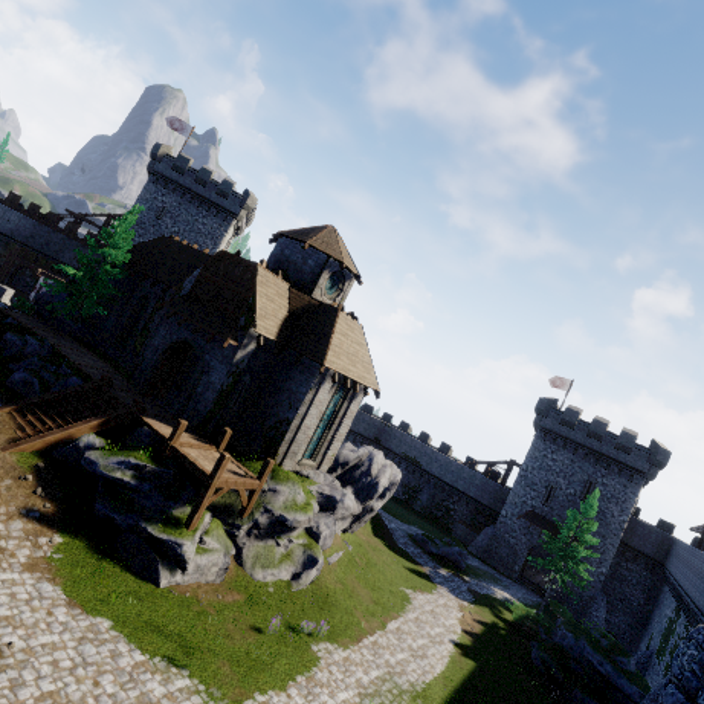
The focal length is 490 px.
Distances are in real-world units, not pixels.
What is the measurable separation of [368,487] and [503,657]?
11.7 meters

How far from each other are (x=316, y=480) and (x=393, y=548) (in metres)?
13.1

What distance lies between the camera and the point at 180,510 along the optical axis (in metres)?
20.4

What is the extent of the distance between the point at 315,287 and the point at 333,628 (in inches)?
675

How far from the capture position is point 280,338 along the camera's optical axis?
26319 millimetres

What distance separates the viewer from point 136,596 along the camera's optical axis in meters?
17.6

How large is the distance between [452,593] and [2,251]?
52.5 metres

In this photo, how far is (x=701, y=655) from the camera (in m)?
8.87

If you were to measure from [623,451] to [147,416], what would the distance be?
41935 mm

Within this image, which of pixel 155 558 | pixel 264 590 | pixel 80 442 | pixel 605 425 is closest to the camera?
pixel 155 558

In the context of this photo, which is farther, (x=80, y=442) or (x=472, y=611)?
(x=472, y=611)

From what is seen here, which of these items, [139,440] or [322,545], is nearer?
[139,440]

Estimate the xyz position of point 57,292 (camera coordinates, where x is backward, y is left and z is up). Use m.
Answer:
(-30.35, 18.54, 3.83)

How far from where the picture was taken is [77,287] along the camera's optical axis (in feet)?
104

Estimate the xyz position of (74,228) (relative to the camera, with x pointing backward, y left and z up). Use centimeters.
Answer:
(-5126, 2984, 1340)

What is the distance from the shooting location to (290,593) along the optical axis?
75.5ft

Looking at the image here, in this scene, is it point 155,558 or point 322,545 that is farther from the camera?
point 322,545

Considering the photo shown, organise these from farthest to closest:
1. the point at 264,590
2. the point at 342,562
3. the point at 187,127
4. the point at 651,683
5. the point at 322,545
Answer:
the point at 187,127 > the point at 651,683 > the point at 342,562 > the point at 322,545 > the point at 264,590

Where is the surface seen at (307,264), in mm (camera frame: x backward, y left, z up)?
(-28797, 2654, 5278)

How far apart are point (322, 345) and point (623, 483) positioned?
35.5 meters

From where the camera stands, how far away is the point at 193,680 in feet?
50.1

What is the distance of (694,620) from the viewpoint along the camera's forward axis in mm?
28441

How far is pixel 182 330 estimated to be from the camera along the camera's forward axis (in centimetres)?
2674
